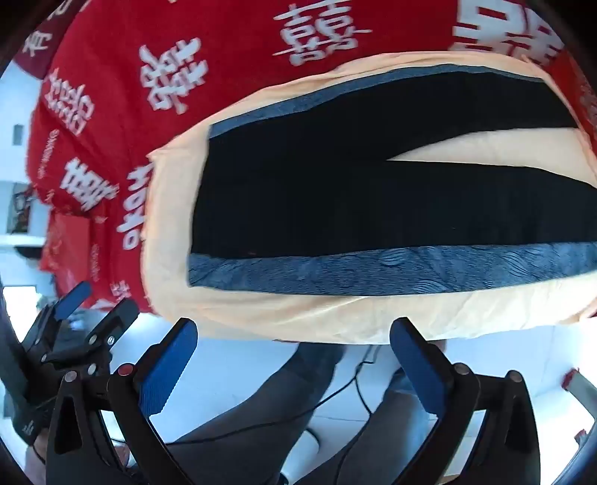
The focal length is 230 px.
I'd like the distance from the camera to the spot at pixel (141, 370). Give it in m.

about 0.069 m

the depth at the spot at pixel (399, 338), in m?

about 0.109 m

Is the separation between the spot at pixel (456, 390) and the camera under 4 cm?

no

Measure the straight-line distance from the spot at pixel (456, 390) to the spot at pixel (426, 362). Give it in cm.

about 2.1 cm

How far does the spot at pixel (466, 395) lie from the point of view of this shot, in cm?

about 5.3 cm

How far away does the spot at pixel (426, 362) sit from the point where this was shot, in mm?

about 79 mm

